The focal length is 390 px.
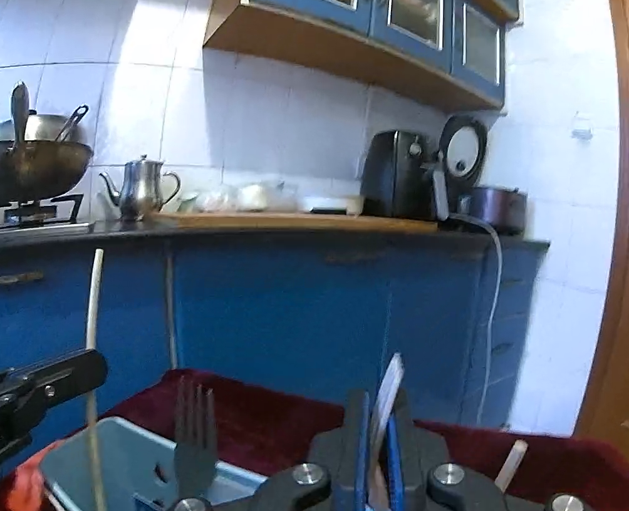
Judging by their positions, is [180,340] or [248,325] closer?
[180,340]

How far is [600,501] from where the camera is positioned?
0.693 feet

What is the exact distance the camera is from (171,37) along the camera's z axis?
95.6 centimetres

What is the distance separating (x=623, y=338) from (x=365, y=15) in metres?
1.29

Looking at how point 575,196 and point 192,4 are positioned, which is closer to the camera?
point 192,4

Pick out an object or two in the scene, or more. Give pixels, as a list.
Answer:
- white fork (389,387)

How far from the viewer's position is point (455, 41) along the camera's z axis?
113.0 centimetres

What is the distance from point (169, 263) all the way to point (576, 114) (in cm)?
137.6

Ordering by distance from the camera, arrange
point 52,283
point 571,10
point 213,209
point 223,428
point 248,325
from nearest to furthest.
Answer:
point 223,428, point 52,283, point 248,325, point 213,209, point 571,10

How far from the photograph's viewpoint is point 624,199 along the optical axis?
94.7cm

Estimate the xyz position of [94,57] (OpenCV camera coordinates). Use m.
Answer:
(-0.634, -0.565, 0.848)

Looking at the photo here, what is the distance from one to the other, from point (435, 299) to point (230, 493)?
2.833ft

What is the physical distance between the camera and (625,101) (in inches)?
35.91

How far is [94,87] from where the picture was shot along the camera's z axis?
868 millimetres

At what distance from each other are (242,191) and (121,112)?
437 mm

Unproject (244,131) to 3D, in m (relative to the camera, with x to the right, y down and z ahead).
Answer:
(-0.222, -0.382, 1.134)

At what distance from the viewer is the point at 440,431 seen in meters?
0.36

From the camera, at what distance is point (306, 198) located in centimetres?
104.3
